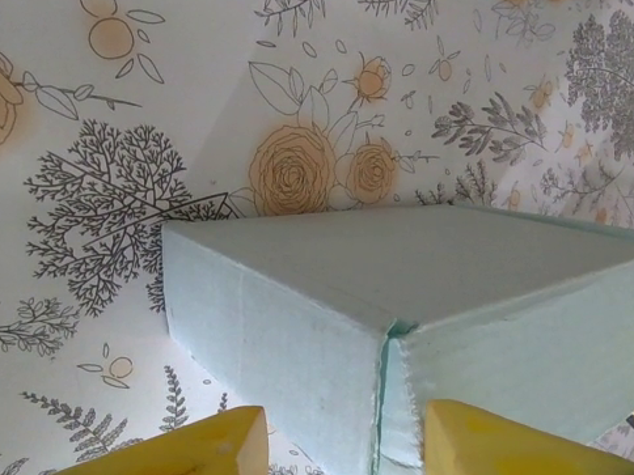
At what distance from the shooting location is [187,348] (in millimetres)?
166

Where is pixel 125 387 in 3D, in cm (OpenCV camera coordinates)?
(-6.4, 5.0, 17.1)

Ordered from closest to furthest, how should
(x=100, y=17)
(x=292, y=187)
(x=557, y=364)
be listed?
1. (x=557, y=364)
2. (x=100, y=17)
3. (x=292, y=187)

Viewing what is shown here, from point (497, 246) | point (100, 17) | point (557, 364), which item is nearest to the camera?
point (557, 364)

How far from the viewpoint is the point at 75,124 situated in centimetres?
14.8

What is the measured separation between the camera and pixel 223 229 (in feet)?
0.54

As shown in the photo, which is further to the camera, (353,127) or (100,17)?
(353,127)

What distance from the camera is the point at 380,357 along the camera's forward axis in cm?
9.6

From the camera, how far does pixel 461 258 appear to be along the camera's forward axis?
14.8 centimetres

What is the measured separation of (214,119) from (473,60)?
14.6cm

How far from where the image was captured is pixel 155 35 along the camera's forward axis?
15.6 cm

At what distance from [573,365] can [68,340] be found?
146 millimetres

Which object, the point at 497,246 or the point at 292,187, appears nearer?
the point at 497,246

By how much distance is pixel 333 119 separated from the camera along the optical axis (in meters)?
0.20

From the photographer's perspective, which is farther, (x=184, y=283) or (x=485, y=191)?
(x=485, y=191)

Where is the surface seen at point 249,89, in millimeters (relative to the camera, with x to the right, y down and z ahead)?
(-23, -52, 179)

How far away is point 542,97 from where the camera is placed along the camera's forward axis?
0.980 feet

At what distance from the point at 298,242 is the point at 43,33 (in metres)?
0.09

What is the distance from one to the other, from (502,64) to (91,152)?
8.35 inches

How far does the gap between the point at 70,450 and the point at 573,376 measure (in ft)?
0.50

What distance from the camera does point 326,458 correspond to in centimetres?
11.5

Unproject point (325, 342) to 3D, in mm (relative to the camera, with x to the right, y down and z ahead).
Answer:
(2, 22, 108)

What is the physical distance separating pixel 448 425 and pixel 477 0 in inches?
9.02
